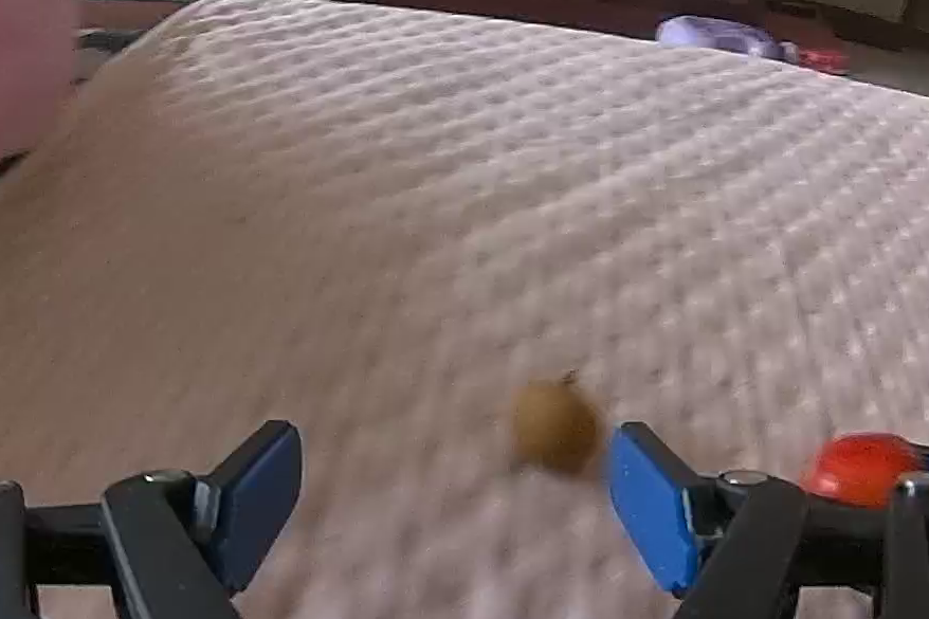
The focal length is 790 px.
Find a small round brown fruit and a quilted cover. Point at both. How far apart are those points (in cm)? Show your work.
Small round brown fruit: pixel (557, 429), depth ≈ 21.1 cm
Quilted cover: pixel (351, 223), depth ≈ 30.5 cm
Gap across the image ≈ 9.0 cm
Depth gap = 30.5 - 21.1 = 9.4 cm
Straight-line distance = sqrt(gap across the image^2 + depth gap^2) = sqrt(9.0^2 + 9.4^2) = 13.0 cm
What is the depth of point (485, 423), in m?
0.23
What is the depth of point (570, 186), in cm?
34.2
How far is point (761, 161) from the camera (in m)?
0.38
